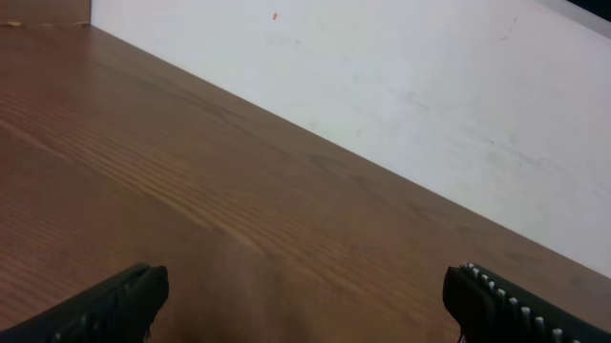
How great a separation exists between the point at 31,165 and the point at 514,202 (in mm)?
735

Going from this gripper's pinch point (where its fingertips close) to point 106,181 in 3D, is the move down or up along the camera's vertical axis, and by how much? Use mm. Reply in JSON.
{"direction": "up", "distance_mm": 24}

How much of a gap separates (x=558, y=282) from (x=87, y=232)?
0.690 meters

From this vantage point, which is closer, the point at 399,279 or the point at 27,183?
the point at 27,183

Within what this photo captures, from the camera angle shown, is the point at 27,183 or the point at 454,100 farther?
the point at 454,100

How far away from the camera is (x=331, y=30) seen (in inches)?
20.99

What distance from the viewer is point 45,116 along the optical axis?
353 mm

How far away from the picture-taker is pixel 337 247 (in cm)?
37.5

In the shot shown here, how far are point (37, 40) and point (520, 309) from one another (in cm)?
67.3

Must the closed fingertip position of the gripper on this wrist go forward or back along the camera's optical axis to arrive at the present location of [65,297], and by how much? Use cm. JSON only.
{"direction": "forward", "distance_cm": 12.1}

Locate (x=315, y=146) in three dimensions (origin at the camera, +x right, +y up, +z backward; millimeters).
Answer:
(14, 48, -577)

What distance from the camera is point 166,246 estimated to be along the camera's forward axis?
0.282 m

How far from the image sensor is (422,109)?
22.01 inches

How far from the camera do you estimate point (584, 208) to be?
57.7 centimetres

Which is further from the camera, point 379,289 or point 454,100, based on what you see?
point 454,100

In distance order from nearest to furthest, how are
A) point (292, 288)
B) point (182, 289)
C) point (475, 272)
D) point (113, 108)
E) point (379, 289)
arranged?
point (475, 272), point (182, 289), point (292, 288), point (379, 289), point (113, 108)

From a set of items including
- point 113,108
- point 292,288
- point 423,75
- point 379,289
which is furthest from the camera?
point 423,75

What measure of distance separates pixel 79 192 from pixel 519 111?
639 millimetres

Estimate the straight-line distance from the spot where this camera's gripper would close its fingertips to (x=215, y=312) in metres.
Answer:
0.190

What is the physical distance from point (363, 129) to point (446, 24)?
219mm

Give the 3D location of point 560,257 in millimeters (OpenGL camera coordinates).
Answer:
(512, -174, -620)

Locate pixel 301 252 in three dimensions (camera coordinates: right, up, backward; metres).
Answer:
(-0.007, -0.090, -0.344)

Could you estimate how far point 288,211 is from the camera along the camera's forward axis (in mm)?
393

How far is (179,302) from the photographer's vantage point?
0.245 m

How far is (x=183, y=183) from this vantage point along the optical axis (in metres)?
0.357

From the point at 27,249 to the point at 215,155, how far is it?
227mm

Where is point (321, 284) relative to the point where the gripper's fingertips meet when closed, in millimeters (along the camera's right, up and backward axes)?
(15, -83, -224)
